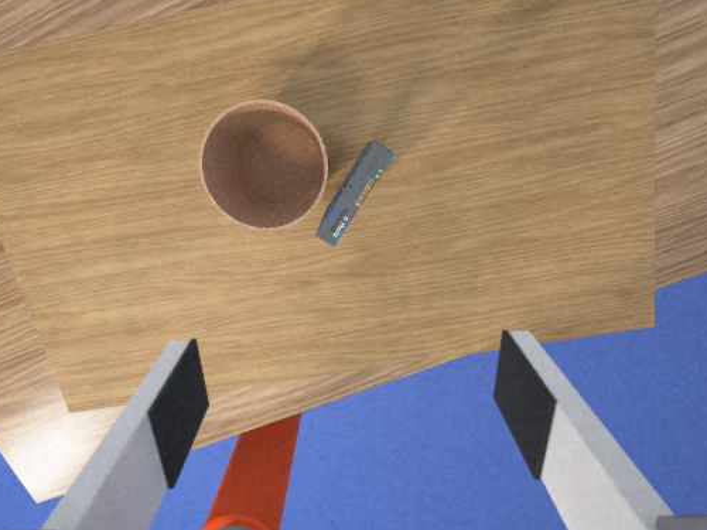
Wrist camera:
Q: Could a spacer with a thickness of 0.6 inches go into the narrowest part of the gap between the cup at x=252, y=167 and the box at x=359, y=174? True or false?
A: false
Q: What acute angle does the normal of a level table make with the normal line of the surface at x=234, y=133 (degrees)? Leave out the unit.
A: 83
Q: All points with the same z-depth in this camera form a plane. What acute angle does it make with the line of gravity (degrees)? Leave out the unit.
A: 73
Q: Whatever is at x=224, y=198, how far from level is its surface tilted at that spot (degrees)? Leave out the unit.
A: 86
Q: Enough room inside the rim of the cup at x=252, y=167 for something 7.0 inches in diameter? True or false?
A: false
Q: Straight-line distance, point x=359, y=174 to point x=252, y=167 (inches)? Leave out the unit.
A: 5.9
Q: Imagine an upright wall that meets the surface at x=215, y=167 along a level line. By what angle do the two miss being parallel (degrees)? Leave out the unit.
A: 4
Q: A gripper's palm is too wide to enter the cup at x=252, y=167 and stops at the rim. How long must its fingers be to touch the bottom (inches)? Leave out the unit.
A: 3.1
